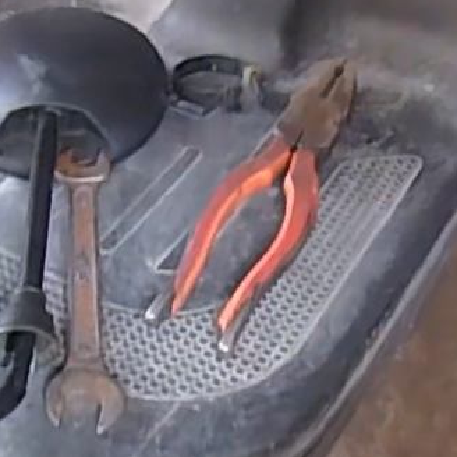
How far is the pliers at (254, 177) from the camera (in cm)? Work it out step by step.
Edges: (341, 59), (176, 315)
Actual span across the line of sight ≈ 13.9 cm
Span in the image = √((341 - 176)² + (315 - 59)²) = 305 px
Focal length ≈ 840 px
Depth = focal length · actual span / span in the image = 840 · 13.9 / 305 = 38.3 cm
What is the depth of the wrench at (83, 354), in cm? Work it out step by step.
Edges: (101, 153), (101, 433)
Actual span across the line of sight ≈ 11.6 cm
Span in the image = 433 - 153 = 280 px
Depth = focal length · actual span / span in the image = 840 · 11.6 / 280 = 34.8 cm
